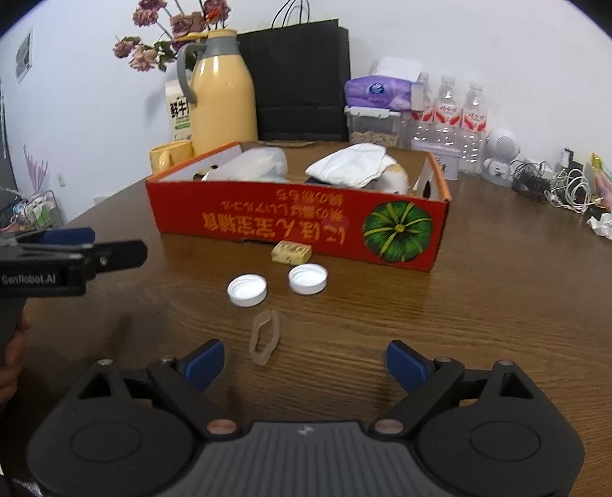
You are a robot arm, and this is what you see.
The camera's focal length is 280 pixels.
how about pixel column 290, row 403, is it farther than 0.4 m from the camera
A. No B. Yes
A.
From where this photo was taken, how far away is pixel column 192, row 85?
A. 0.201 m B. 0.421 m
B.
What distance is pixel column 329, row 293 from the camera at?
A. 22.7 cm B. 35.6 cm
A.
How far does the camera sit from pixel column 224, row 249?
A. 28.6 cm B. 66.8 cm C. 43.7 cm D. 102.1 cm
A.
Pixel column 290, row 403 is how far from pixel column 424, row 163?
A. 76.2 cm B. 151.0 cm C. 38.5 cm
C.
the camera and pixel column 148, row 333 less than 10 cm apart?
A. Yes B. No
B.
